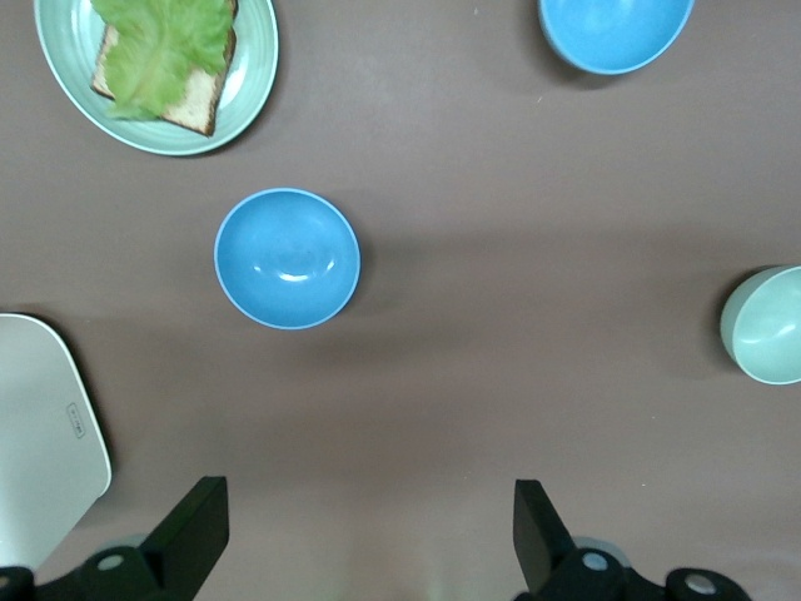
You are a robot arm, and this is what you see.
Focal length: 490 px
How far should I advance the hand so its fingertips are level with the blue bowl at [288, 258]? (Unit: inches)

Approximately 12.9 inches.

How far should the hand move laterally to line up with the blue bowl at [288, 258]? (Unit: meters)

Left 0.106 meters.

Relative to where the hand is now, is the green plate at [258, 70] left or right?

Left.

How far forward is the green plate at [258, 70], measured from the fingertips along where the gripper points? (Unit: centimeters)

Approximately 30.0 centimeters.

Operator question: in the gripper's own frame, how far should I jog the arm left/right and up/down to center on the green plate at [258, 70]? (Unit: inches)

Left 4.9 inches / up 9.9 inches.

